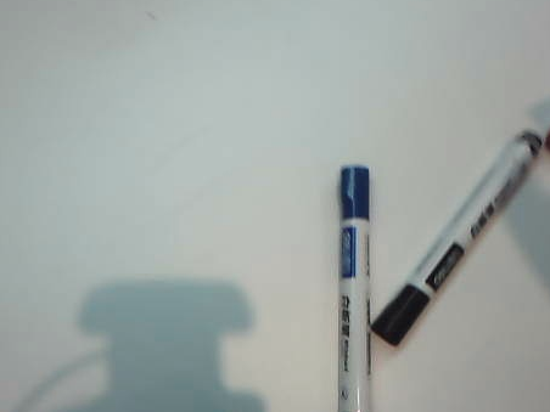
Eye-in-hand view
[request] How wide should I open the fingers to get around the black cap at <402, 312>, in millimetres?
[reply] 16
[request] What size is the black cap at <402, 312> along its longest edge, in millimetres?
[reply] 32
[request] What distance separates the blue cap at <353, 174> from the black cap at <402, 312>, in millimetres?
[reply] 80
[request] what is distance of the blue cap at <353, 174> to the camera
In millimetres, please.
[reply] 305
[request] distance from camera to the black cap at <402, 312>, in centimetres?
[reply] 28.7
